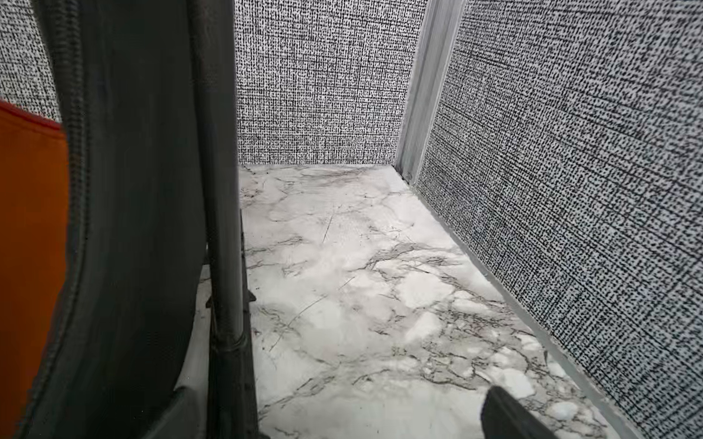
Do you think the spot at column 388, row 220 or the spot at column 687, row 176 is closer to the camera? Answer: the spot at column 687, row 176
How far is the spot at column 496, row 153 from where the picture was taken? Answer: 39.8 centimetres
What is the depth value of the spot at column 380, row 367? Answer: 22.1 centimetres
